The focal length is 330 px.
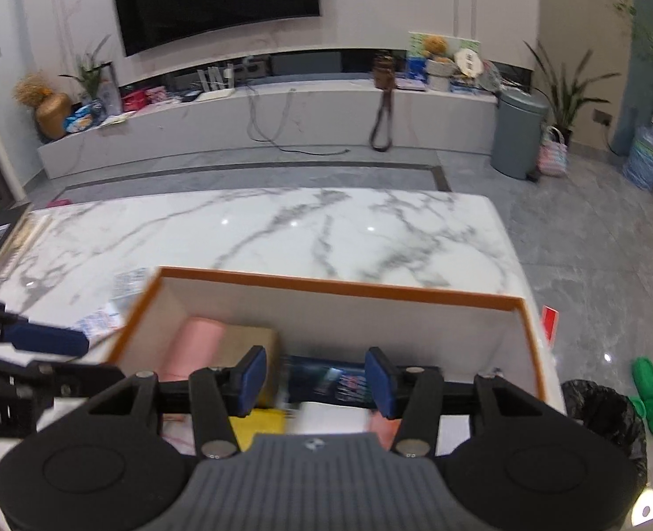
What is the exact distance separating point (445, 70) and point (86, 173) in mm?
2353

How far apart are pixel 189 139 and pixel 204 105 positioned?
23.7 cm

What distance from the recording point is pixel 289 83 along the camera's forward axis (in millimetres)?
1561

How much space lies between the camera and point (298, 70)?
1.61 m

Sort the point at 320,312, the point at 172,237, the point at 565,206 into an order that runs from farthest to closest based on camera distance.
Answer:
the point at 565,206
the point at 172,237
the point at 320,312

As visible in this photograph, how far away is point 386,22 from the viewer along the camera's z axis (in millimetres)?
1344

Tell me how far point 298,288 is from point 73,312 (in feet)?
1.22

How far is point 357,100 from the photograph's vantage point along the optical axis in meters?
1.46

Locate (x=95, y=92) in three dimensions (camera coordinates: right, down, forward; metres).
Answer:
(-1.515, -1.169, 1.572)

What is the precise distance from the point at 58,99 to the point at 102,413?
267.9 centimetres

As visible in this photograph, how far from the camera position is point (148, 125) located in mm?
1609

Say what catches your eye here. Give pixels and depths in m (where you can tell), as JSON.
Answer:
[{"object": "orange-rimmed white box", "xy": [335, 288], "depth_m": 0.232}, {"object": "pink cylinder", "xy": [197, 346], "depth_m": 0.264}, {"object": "marble table", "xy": [277, 229], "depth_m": 0.469}, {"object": "dark shampoo bottle", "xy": [337, 378], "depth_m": 0.259}, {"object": "black bin bag", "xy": [603, 415]}]

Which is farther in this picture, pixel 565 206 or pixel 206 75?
pixel 206 75

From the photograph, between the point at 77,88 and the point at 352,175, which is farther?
the point at 77,88

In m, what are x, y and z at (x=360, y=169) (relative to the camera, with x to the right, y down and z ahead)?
(0.152, -0.428, 1.433)

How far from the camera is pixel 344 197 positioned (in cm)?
52.0

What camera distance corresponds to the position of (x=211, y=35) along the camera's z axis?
4.738 ft

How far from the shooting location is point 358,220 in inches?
18.71
